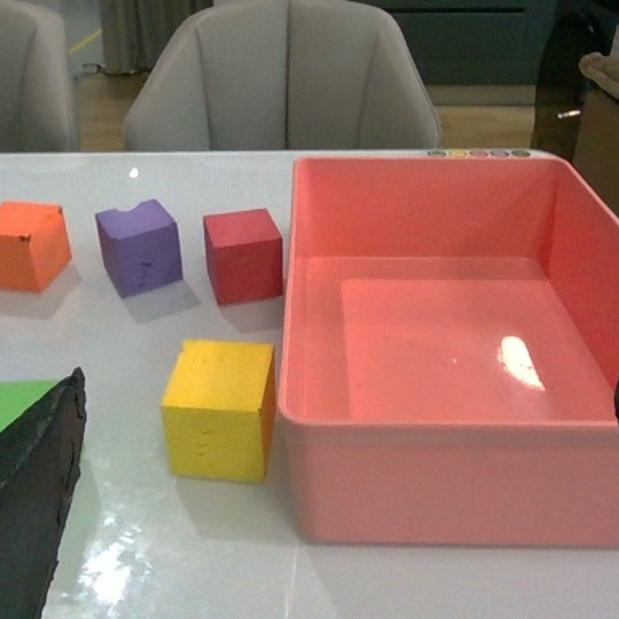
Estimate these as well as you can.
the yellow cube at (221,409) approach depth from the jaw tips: 19.6 cm
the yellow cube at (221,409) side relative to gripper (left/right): left
